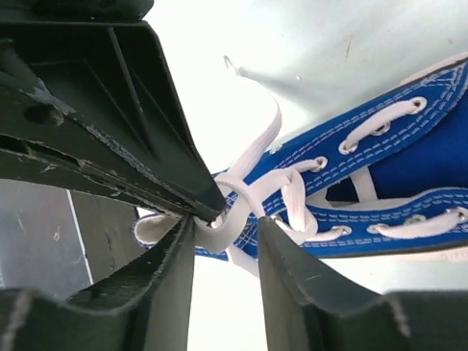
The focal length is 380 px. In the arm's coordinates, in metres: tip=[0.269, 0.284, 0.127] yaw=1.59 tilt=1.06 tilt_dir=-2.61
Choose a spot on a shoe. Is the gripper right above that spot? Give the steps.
Shoe: at (420, 173)
Where the gripper would land: (248, 218)
Offset right in the image ≈ 0.053 m
Offset up in the image ≈ 0.019 m
Image right, in the arm's axes = (cos(yaw), sin(yaw)) = (cos(1.59), sin(1.59)) = (-0.019, 1.000)
Image up, in the arm's axes = (-sin(yaw), cos(yaw)) = (-1.000, -0.019)
Move = offset right * image right + offset up * image up = 0.053 * (-0.019, 1.000) + 0.019 * (-1.000, -0.019) = (-0.020, 0.053) m
New position = tip + move = (0.269, 0.284) + (-0.020, 0.053) = (0.249, 0.337) m
Length of the move = sqrt((-0.020)^2 + 0.053^2) = 0.057 m
Lined up (within 0.02 m)? 0.057 >= 0.02, so no
